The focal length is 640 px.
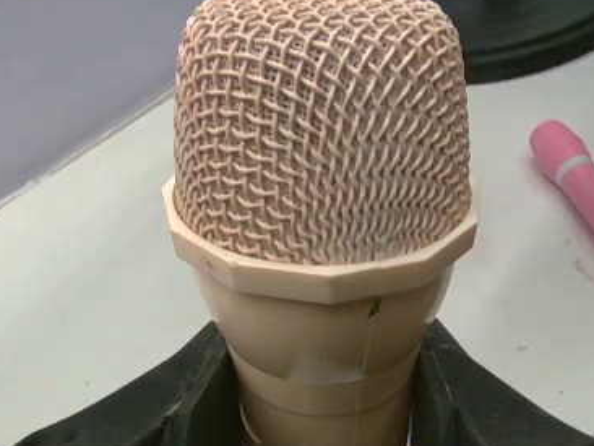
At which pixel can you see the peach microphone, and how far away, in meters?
(320, 154), 0.082 meters

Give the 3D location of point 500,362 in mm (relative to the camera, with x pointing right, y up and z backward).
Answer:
(153, -105, -463)

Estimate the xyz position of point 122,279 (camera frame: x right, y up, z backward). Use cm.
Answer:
(-15.9, -5.3, -60.1)

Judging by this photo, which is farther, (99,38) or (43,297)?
(99,38)

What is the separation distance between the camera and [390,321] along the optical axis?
0.094 meters

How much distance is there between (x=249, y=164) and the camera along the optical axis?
0.279ft

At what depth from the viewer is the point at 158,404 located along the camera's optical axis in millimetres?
90

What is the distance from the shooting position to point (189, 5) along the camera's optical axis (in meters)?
0.835

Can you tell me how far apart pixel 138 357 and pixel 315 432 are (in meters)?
0.446

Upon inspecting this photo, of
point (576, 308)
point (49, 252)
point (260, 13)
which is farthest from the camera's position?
point (49, 252)

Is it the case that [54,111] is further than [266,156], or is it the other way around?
[54,111]

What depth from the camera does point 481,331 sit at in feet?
1.592

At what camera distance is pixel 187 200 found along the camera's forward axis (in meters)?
0.093

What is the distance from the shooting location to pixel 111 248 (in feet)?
2.082

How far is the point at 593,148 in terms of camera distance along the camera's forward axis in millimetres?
622

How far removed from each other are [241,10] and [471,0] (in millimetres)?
250

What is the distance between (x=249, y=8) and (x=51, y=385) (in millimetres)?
507

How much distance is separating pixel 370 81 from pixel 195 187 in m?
0.029
